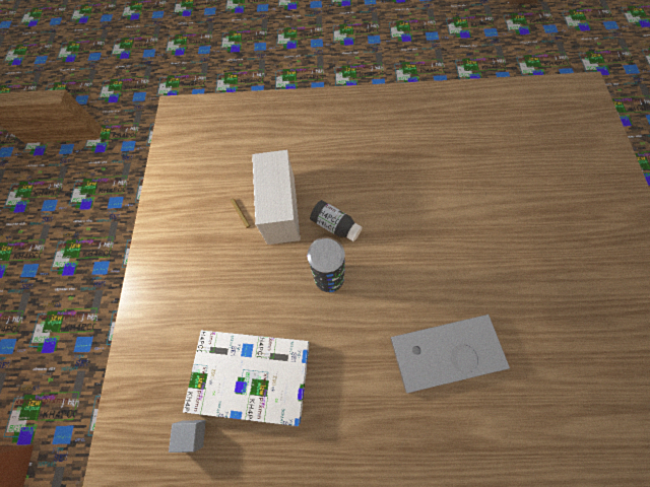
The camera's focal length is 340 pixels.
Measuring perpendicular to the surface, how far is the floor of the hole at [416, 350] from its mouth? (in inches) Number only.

0.4

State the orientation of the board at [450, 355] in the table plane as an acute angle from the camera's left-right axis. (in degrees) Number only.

12

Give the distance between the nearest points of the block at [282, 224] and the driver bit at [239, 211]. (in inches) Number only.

1.2

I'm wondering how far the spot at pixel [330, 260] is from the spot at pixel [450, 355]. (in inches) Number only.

9.8

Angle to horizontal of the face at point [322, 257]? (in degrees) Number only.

0

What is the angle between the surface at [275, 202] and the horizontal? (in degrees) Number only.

0

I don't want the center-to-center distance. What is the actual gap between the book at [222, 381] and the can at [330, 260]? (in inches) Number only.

3.5

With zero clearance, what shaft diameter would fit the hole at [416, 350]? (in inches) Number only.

0.5

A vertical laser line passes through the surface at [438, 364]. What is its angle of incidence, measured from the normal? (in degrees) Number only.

0

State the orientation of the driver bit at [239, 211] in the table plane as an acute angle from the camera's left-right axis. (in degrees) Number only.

58

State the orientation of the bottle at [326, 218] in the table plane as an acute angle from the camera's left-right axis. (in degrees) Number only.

34

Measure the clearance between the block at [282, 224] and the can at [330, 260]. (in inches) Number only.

2.5

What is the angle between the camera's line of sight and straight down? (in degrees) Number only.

21

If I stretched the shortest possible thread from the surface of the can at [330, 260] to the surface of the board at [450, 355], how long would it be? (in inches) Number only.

4.6

